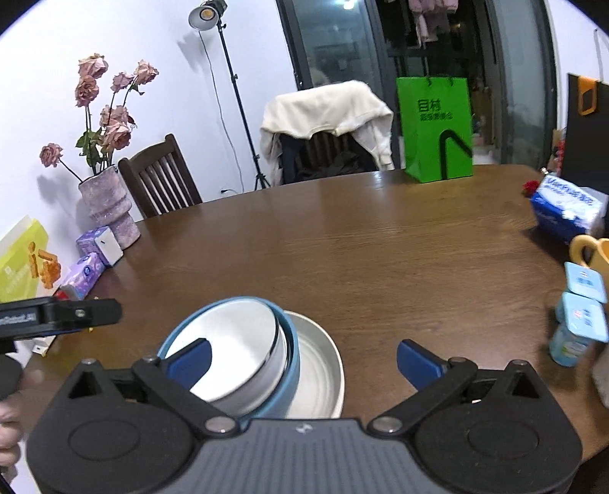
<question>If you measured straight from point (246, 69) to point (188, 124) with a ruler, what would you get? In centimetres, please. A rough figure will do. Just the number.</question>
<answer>57</answer>
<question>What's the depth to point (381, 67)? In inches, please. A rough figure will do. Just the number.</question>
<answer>67</answer>
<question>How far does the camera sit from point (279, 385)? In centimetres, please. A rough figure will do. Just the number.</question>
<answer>19</answer>
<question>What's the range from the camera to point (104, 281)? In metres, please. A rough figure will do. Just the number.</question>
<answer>0.59</answer>
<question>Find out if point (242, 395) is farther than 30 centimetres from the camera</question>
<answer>no</answer>
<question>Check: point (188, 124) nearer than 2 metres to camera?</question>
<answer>yes</answer>
